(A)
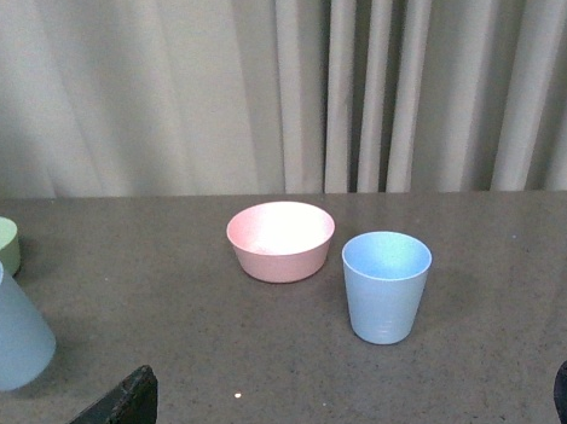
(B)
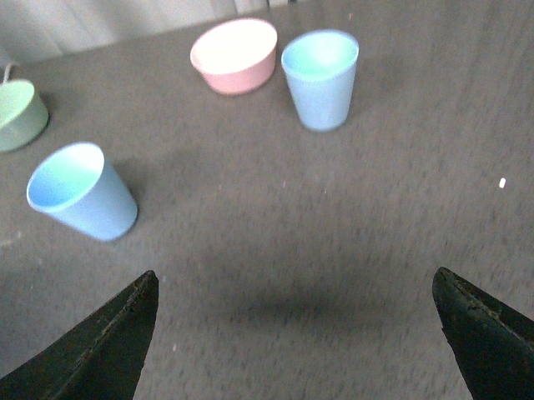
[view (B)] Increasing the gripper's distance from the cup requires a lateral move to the right.
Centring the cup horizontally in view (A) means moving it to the left.
